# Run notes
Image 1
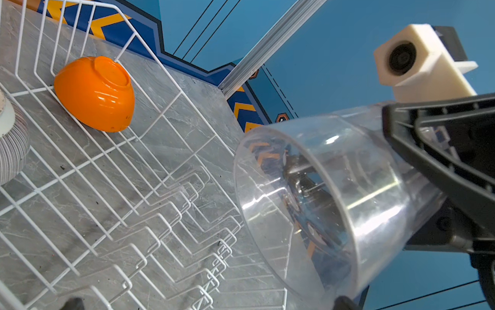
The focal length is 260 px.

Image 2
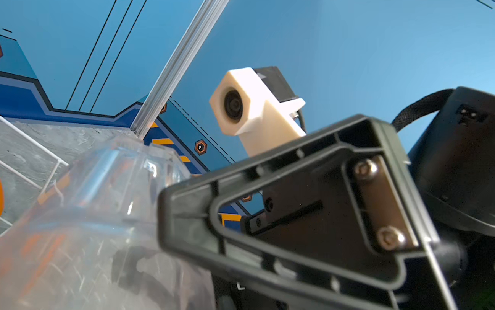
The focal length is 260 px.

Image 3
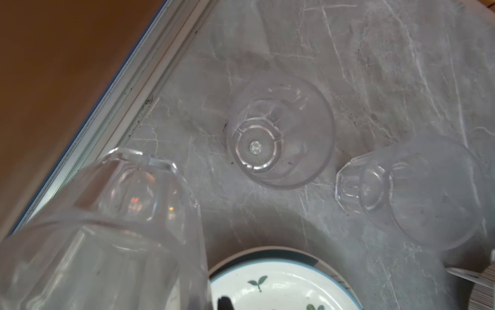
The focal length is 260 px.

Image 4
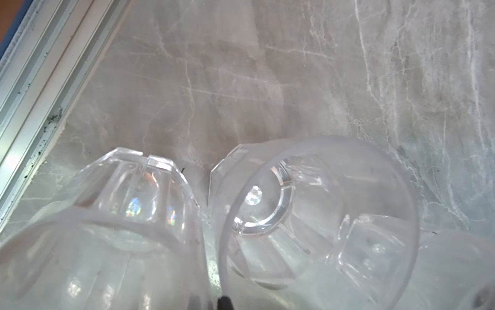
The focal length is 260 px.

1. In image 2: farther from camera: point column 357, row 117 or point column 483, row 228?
Point column 483, row 228.
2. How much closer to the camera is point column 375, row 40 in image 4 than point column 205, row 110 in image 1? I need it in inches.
19.8 inches.
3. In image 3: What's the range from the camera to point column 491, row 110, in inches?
~13.9 inches.
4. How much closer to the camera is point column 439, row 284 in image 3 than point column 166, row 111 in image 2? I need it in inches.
20.6 inches.
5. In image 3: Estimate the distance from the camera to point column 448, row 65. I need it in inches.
~13.7 inches.
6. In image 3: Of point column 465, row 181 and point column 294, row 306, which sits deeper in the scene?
Point column 465, row 181.
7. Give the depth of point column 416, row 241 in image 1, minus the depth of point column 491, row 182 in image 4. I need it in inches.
-3.3 inches.
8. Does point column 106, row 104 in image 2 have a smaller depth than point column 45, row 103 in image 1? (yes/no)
No.
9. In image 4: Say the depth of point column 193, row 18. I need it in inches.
~6.4 inches.
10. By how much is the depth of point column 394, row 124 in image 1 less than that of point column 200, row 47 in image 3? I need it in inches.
6.7 inches.
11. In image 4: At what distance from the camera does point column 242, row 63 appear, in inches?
~6.9 inches.
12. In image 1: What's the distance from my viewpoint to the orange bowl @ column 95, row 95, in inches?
~12.7 inches.
